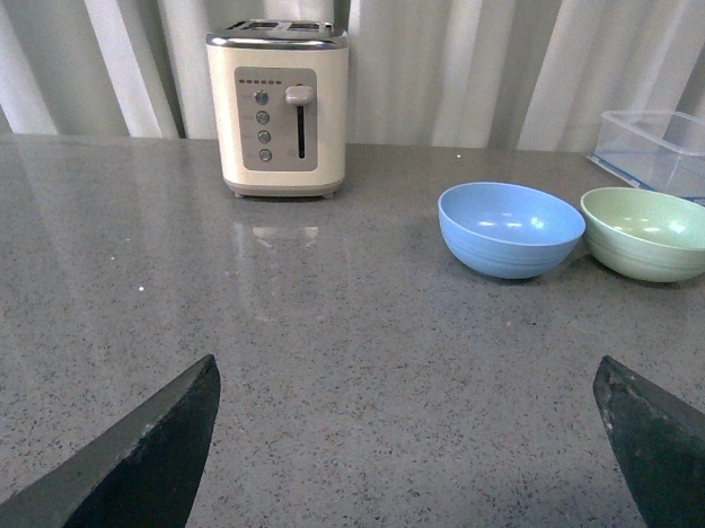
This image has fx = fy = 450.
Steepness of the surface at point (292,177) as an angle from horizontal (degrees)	86°
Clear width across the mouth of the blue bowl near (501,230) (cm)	12.9 centimetres
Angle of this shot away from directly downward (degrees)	59°
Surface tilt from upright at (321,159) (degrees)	3°
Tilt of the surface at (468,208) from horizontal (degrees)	65°
